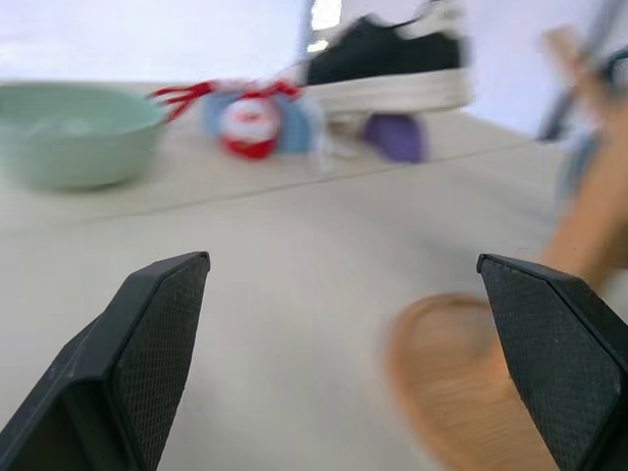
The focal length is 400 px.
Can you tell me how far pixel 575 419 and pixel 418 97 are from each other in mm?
409

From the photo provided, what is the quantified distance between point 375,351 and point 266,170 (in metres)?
0.225

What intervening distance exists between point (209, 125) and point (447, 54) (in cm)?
26.1

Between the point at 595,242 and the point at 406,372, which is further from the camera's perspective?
the point at 406,372

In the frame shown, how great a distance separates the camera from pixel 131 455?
6.3 cm

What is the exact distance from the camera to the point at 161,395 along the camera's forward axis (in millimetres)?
72

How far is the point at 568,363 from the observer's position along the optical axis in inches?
2.65

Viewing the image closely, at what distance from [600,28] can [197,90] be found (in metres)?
0.814

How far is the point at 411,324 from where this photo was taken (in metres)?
0.221

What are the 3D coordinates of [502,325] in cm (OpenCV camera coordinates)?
(4.3, 2.1, 9.1)

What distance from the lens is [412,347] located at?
0.207 metres

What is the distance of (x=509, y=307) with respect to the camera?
8.8 centimetres

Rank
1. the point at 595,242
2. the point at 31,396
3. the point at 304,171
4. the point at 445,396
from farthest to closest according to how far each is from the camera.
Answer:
the point at 304,171 > the point at 445,396 > the point at 595,242 > the point at 31,396

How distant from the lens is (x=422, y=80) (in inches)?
16.65

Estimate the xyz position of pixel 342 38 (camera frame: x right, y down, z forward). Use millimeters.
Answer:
(32, -226, 456)

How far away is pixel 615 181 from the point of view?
0.463ft

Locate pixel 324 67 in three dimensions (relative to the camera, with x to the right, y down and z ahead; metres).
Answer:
(0.013, -0.196, 0.469)

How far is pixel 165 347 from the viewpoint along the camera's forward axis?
2.88 inches

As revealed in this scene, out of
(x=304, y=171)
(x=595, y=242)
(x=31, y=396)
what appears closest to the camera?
(x=31, y=396)

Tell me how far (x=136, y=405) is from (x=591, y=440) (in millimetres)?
71

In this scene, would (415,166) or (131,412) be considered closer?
(131,412)

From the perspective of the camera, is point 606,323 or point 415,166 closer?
point 606,323
